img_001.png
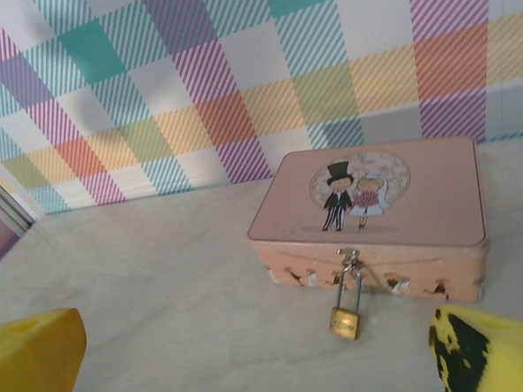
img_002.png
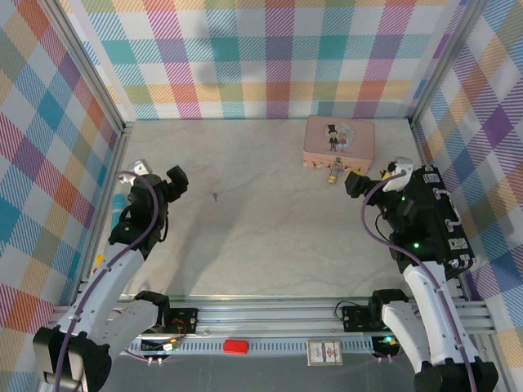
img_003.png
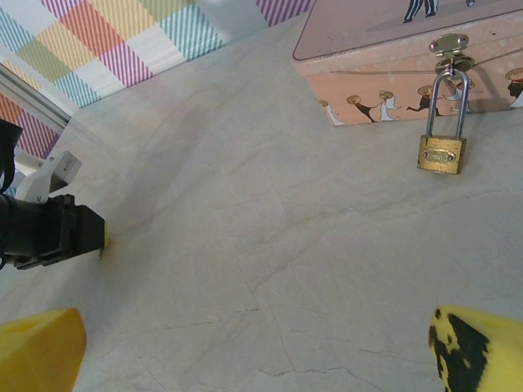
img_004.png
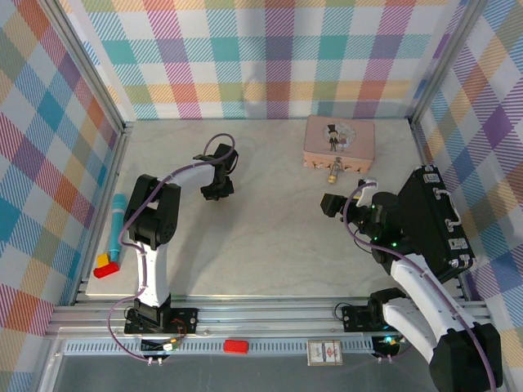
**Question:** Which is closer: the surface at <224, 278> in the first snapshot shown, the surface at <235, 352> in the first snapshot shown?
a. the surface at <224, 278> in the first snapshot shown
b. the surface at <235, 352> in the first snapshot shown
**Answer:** b.

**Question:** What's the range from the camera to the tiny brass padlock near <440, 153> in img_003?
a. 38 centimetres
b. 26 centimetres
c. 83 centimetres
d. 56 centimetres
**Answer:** b.

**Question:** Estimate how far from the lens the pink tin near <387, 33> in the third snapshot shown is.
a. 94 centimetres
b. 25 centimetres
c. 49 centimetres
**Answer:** b.

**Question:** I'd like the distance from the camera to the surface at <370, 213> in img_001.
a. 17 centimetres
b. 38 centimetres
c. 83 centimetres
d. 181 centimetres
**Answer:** b.

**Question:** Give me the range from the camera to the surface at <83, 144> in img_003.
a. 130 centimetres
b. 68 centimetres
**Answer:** b.

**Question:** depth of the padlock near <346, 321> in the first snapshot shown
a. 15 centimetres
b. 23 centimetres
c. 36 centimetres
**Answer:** c.

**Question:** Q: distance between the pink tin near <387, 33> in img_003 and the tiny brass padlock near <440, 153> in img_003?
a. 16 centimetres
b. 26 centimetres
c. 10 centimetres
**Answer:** c.

